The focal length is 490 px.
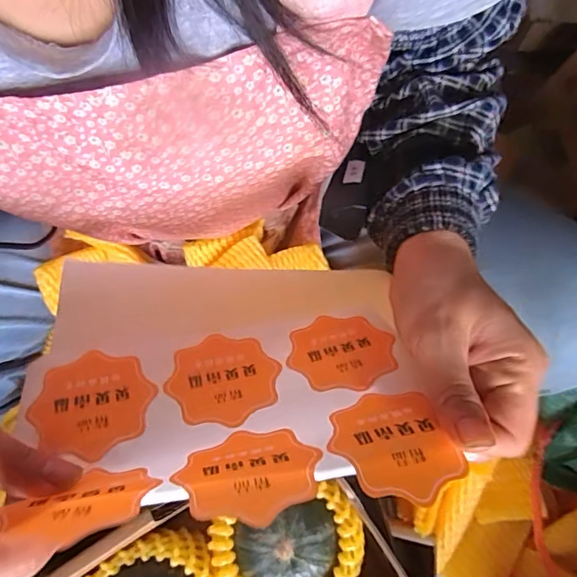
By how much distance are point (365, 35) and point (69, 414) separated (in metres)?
0.230

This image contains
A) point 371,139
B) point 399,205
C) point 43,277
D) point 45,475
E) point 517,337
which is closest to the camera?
point 45,475

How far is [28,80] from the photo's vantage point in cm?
20.9

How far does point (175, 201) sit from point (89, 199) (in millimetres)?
47

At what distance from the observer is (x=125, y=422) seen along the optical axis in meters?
0.241

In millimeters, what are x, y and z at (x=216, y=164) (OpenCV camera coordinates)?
(-37, -65, 248)

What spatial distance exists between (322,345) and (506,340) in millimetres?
96

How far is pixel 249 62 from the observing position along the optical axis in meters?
0.205

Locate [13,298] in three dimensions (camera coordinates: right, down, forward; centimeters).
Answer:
(-23.6, 0.9, 40.7)

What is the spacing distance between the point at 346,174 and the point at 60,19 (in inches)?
7.55

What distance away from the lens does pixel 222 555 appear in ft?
1.049

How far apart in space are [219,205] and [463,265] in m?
0.143

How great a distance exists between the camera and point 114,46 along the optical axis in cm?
18.3

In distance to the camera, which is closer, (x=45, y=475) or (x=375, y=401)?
(x=45, y=475)

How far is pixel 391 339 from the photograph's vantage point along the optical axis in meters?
0.283

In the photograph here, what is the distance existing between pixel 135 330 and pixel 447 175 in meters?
0.206

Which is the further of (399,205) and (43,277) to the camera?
(43,277)

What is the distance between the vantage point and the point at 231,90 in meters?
0.216

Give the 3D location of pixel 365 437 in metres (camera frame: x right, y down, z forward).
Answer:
(0.033, 0.065, 0.220)

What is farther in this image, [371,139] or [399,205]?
[371,139]

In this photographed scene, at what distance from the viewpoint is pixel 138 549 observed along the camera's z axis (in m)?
0.324

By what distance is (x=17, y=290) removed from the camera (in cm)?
40.7

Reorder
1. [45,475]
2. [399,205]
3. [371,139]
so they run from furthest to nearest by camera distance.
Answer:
[371,139] → [399,205] → [45,475]
